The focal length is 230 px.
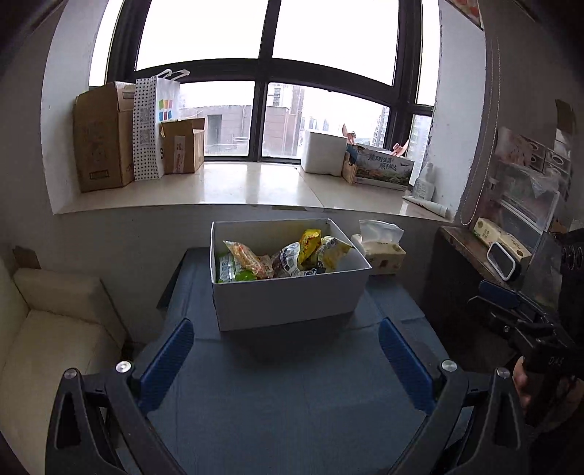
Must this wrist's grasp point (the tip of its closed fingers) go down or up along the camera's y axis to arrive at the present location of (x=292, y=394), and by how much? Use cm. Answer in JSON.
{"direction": "down", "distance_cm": 18.6}

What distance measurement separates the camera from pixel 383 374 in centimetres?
33.6

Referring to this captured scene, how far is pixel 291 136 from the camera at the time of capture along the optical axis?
1004 mm

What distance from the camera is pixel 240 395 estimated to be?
0.290 metres

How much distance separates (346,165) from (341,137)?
0.120 metres

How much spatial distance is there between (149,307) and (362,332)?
2.386 feet

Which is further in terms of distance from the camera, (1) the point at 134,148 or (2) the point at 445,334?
(2) the point at 445,334

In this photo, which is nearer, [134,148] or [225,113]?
[134,148]

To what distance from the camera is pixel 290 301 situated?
1.263ft

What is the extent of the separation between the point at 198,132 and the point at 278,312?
770 millimetres

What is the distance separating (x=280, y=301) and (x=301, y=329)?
84 mm

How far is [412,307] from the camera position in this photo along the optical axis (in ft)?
1.603

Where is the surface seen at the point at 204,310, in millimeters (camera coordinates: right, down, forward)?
(-168, 116, 421)

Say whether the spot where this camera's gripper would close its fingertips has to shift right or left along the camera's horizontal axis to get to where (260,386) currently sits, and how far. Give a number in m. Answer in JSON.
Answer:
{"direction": "left", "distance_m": 0.044}

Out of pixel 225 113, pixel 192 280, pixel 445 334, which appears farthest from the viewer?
pixel 445 334

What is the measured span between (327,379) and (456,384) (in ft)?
1.058

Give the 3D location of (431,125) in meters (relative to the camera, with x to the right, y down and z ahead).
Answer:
(0.641, -0.570, 0.732)

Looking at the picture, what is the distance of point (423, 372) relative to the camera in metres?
0.065

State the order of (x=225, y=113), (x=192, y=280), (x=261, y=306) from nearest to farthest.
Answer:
(x=261, y=306) < (x=192, y=280) < (x=225, y=113)

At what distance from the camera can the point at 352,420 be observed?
0.266 m

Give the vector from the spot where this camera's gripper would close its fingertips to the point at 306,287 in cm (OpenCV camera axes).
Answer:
(3.2, 2.4, 24.6)

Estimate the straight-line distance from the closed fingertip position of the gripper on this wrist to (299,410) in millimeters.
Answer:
252

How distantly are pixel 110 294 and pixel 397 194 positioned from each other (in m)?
1.232

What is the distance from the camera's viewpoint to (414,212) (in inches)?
27.54

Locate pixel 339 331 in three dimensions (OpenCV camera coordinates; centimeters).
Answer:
(10.3, 15.4, 41.8)

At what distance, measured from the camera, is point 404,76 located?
79.0cm

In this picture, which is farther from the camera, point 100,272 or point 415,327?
point 100,272
